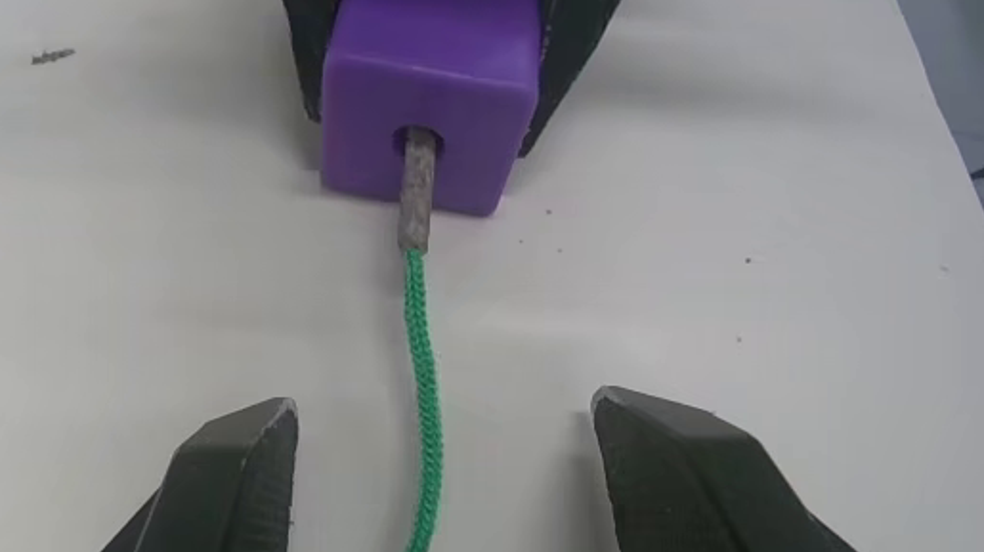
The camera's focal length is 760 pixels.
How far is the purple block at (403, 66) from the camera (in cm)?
9.7
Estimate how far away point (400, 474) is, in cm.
9.8
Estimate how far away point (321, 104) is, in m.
0.105
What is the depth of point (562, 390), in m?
0.105
